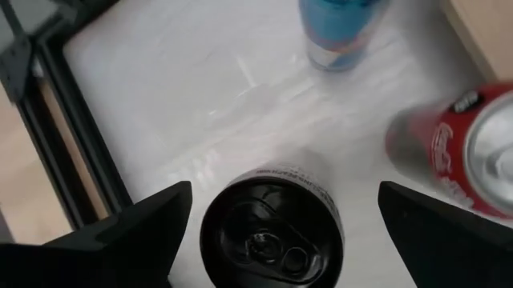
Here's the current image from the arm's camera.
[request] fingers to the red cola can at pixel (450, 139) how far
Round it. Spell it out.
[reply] three inches
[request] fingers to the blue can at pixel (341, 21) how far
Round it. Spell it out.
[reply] four inches
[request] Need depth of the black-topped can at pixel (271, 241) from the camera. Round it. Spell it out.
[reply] four inches
